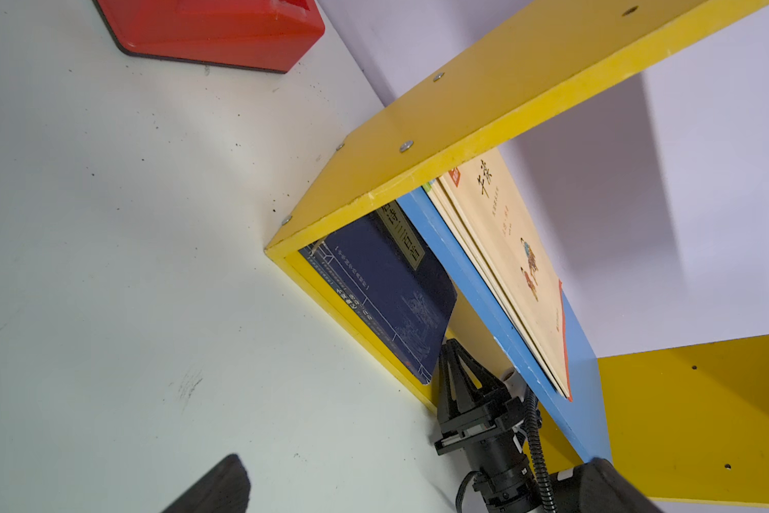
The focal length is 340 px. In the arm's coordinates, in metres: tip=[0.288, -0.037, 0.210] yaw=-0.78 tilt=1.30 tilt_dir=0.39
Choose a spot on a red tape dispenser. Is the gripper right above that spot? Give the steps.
Red tape dispenser: at (222, 13)
Where the gripper would land: (131, 504)
Gap right in the image ≈ -0.088 m (as if seen from straight overhead; perspective puts the point's pixel right of the landing spot)
Gap up in the image ≈ 0.262 m
Image right, in the arm's axes = (cos(yaw), sin(yaw)) = (cos(-0.78), sin(-0.78)) = (0.711, -0.703)
Image up, in the arm's axes = (-sin(yaw), cos(yaw)) = (0.703, 0.711)
Move = gap right · image right + gap up · image up = -0.088 · (0.711, -0.703) + 0.262 · (0.703, 0.711) = (0.122, 0.248) m
Goal = tip + move = (0.288, -0.037) + (0.122, 0.248) = (0.410, 0.211) m
Distance to move = √(0.122² + 0.248²) = 0.276 m
Lined up (within 0.02 m)? 0.276 ≥ 0.02, so no
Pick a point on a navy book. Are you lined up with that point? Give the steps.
Navy book: at (375, 262)
Where the gripper would land: (131, 504)
Gap right in the image ≈ 0.113 m
Gap up in the image ≈ 0.197 m
Image right, in the arm's axes = (cos(yaw), sin(yaw)) = (cos(-0.78), sin(-0.78)) = (0.711, -0.703)
Image up, in the arm's axes = (-sin(yaw), cos(yaw)) = (0.703, 0.711)
Move = gap right · image right + gap up · image up = 0.113 · (0.711, -0.703) + 0.197 · (0.703, 0.711) = (0.219, 0.061) m
Goal = tip + move = (0.288, -0.037) + (0.219, 0.061) = (0.507, 0.024) m
Distance to move = √(0.219² + 0.061²) = 0.227 m
Lined up (within 0.02 m)? 0.227 ≥ 0.02, so no
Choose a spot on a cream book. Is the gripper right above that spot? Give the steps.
Cream book: at (475, 196)
Where the gripper would land: (131, 504)
Gap right in the image ≈ 0.093 m
Gap up in the image ≈ 0.192 m
Image right, in the arm's axes = (cos(yaw), sin(yaw)) = (cos(-0.78), sin(-0.78)) = (0.711, -0.703)
Image up, in the arm's axes = (-sin(yaw), cos(yaw)) = (0.703, 0.711)
Move = gap right · image right + gap up · image up = 0.093 · (0.711, -0.703) + 0.192 · (0.703, 0.711) = (0.201, 0.071) m
Goal = tip + move = (0.288, -0.037) + (0.201, 0.071) = (0.489, 0.034) m
Distance to move = √(0.201² + 0.071²) = 0.213 m
Lined up (within 0.02 m)? 0.213 ≥ 0.02, so no
